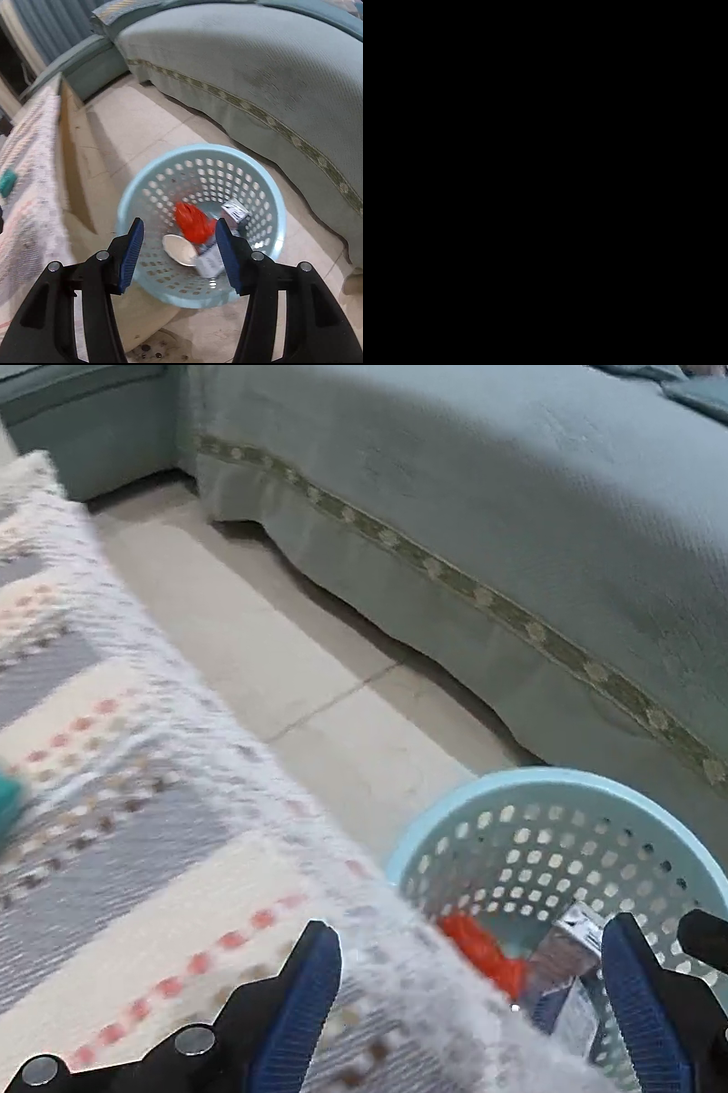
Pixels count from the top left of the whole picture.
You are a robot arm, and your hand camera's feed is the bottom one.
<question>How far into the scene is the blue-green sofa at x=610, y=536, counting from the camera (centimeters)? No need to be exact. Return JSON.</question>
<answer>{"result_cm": 47}</answer>
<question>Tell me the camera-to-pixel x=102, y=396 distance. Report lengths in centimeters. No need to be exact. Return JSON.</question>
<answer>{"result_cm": 94}</answer>
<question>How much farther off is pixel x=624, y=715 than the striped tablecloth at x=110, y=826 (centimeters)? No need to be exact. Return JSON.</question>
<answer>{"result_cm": 37}</answer>
